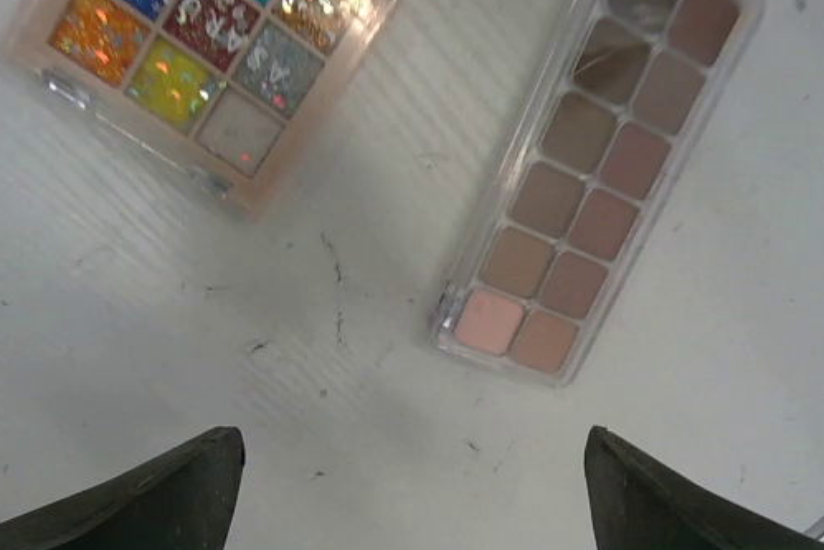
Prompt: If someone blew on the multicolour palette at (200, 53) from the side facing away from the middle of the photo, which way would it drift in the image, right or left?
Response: right

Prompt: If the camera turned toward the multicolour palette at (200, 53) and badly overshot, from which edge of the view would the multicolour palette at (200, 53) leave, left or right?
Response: right

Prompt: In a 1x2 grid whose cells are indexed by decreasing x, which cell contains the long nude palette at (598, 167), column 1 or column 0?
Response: column 0

